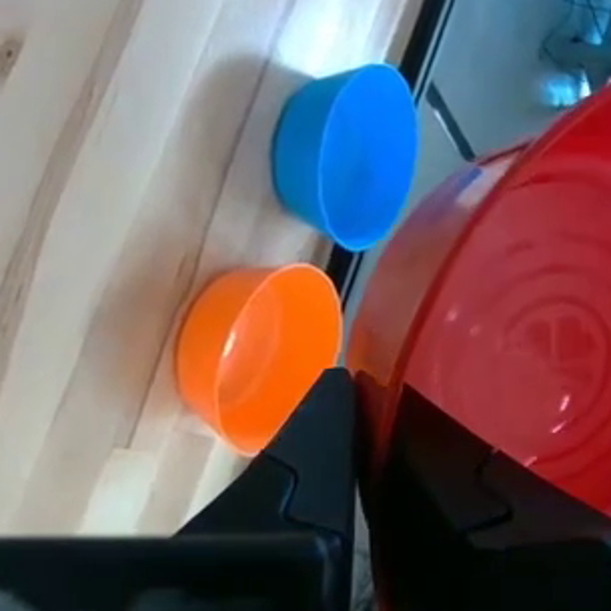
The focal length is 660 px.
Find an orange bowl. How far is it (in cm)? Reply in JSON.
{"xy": [261, 335], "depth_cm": 43.6}
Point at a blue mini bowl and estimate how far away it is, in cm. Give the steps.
Location: (345, 143)
Edge pixels: (345, 73), (345, 247)
Span in pixels = 247 - 73 = 174 px
Real span ≈ 10.9 cm
Depth = focal length × real span / span in pixels = 660 × 10.9 / 174 = 41.3 cm
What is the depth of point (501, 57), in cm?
292.2
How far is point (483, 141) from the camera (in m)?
2.965
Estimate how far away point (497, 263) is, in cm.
12.4
